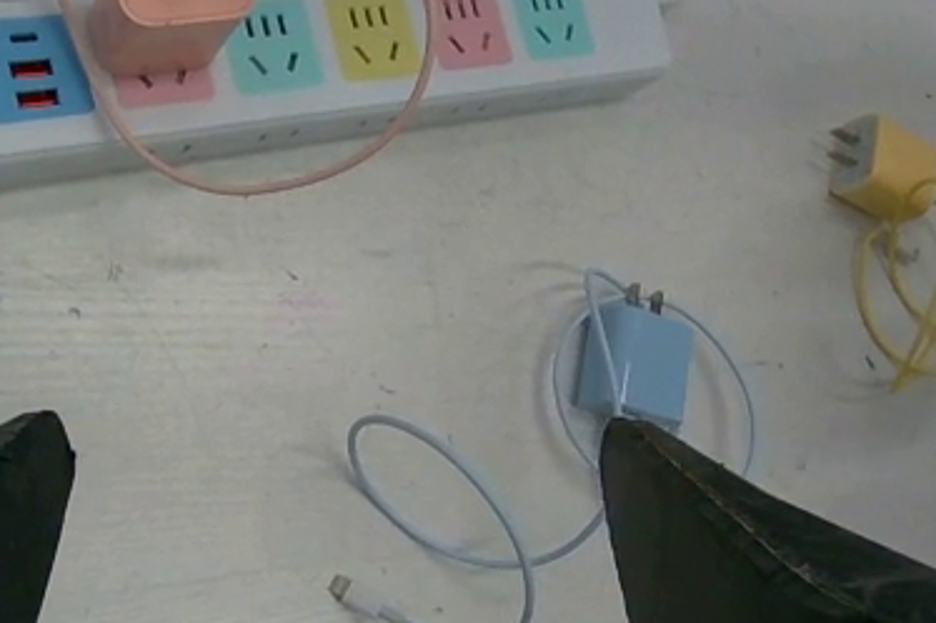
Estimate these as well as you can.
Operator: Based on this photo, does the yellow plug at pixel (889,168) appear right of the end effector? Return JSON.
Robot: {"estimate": true}
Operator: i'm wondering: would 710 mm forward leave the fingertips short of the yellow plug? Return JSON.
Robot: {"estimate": false}
